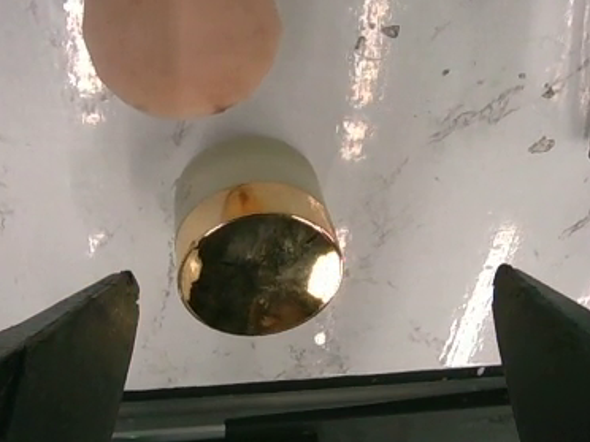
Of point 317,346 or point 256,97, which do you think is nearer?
point 256,97

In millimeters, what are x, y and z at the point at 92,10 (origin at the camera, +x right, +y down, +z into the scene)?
(-59, -62, 182)

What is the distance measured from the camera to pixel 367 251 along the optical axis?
0.271 meters

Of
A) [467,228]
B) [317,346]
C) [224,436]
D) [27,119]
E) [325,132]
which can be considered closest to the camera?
[27,119]

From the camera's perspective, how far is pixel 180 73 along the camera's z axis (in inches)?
7.62

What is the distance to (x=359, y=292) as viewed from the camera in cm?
28.6

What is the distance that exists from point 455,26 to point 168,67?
9.9cm

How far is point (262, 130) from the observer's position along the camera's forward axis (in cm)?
22.6

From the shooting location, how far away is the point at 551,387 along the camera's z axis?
0.112 meters

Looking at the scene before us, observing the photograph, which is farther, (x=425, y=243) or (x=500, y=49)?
(x=425, y=243)

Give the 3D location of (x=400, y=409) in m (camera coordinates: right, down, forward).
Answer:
(0.059, 0.105, 0.348)

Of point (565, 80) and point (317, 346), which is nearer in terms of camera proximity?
point (565, 80)

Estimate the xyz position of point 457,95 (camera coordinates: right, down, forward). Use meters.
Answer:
(0.061, -0.047, 0.230)

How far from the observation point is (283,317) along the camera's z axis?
220mm

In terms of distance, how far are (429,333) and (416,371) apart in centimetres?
3.0

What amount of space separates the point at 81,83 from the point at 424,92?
0.392ft

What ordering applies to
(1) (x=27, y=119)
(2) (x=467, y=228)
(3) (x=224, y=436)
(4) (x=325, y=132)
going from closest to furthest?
1. (1) (x=27, y=119)
2. (4) (x=325, y=132)
3. (2) (x=467, y=228)
4. (3) (x=224, y=436)

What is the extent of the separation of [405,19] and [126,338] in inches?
5.42

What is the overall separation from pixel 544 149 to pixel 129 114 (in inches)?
6.45

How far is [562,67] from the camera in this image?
0.751 feet

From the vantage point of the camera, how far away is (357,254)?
27.1 centimetres

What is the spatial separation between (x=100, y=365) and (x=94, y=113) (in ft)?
0.364

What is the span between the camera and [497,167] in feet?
0.832
